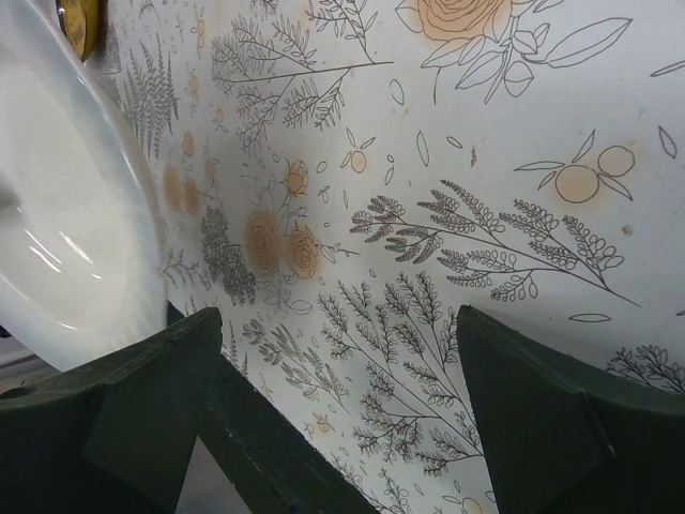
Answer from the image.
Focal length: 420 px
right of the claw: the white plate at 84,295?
nope
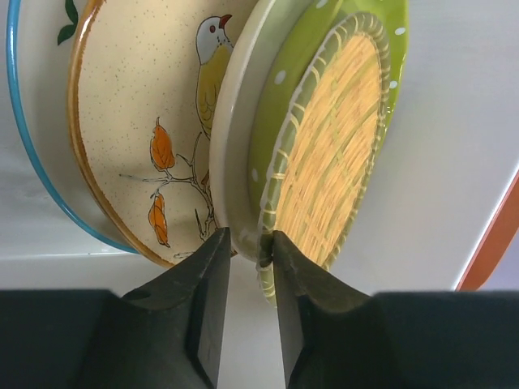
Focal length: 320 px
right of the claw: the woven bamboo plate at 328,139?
yep
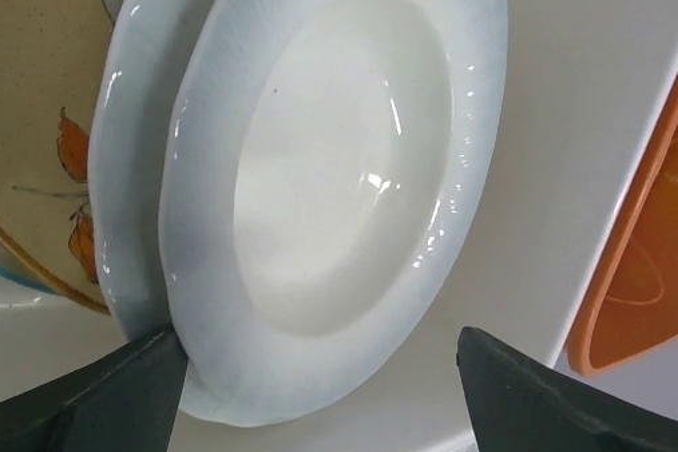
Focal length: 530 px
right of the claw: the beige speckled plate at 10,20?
nope
